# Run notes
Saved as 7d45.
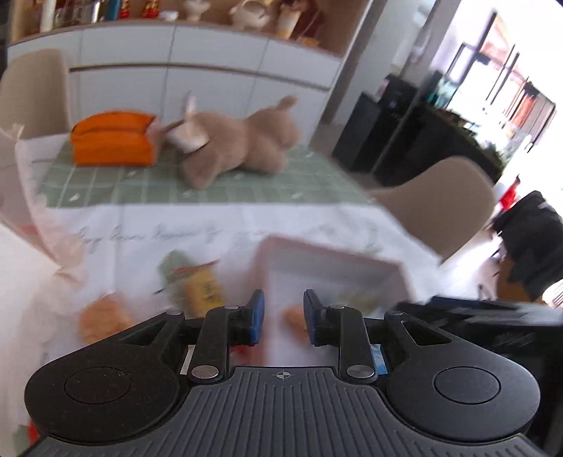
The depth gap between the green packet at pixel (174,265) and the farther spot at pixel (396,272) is 4.4 cm.
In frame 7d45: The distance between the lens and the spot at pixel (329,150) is 243.8 cm.
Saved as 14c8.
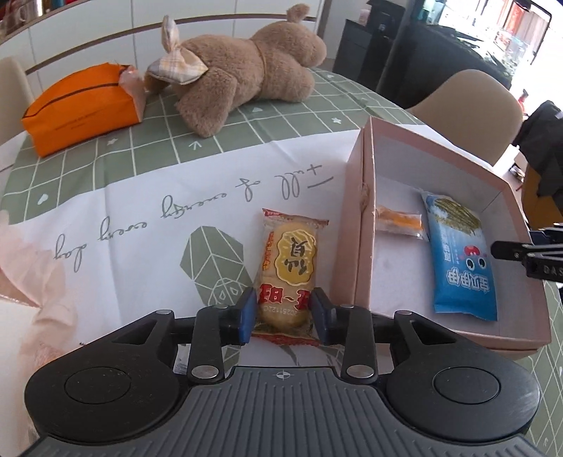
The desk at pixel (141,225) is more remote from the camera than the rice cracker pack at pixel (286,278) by 4.4 cm.
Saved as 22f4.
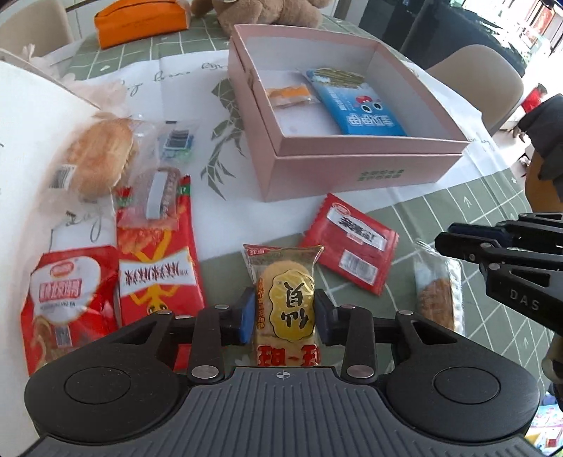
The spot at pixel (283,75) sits 28.0 cm from the camera.
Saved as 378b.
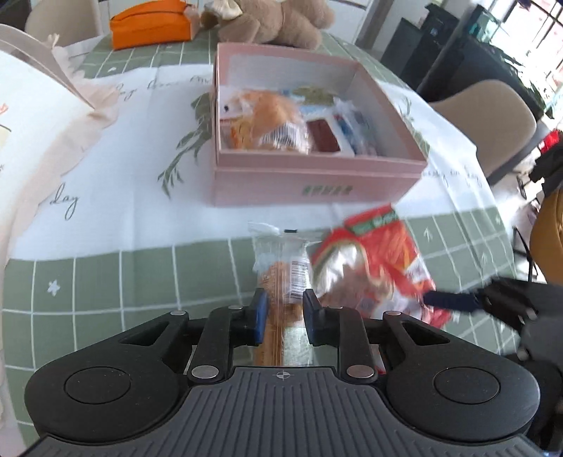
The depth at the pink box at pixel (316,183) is 20.9 cm.
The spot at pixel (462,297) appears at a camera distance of 16.2 cm.
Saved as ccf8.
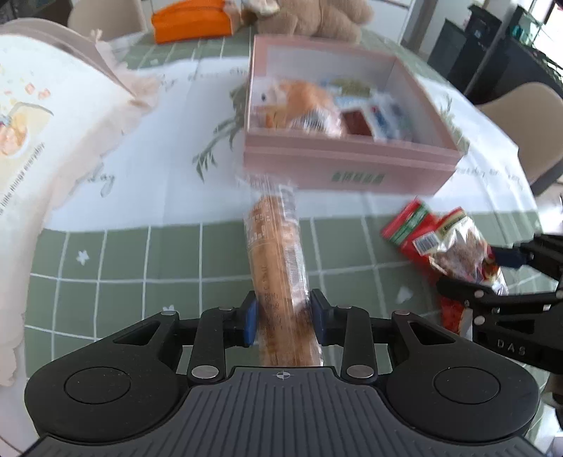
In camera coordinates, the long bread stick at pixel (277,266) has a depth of 12.7 cm.
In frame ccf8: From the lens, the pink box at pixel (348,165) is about 19.8 cm away.
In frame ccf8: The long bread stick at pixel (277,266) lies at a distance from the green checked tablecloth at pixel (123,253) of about 14.6 cm.
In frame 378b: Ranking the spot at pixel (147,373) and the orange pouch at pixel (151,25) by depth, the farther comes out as the orange pouch at pixel (151,25).
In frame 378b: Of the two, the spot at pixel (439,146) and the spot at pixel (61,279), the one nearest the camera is the spot at pixel (61,279).
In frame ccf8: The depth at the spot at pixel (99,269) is 18.2 cm.
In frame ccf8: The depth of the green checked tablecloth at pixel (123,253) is 19.1 cm.
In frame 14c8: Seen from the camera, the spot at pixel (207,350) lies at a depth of 6.8 cm.
